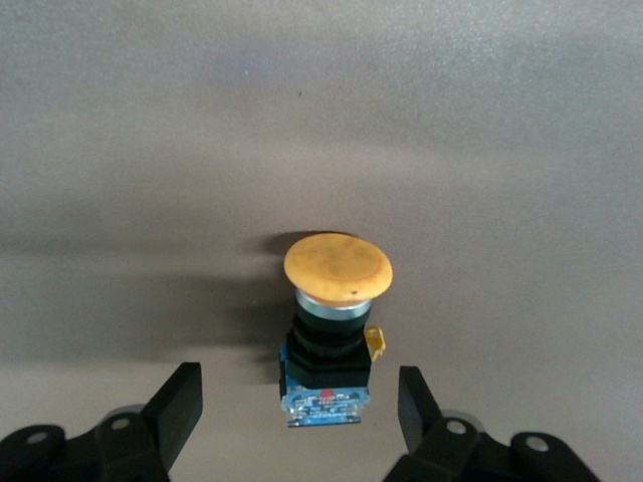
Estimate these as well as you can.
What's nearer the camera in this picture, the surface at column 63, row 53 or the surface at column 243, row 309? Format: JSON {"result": "surface at column 63, row 53"}
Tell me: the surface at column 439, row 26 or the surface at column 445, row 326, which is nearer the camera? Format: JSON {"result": "surface at column 439, row 26"}
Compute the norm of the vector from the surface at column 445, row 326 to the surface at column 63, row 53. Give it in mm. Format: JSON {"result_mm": 177}
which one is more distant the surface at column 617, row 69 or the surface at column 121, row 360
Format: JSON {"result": "surface at column 121, row 360"}
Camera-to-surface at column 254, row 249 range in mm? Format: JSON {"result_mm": 150}
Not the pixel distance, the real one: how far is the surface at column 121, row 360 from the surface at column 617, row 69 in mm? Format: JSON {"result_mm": 223}
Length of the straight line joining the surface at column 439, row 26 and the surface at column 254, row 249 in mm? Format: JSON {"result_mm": 99}
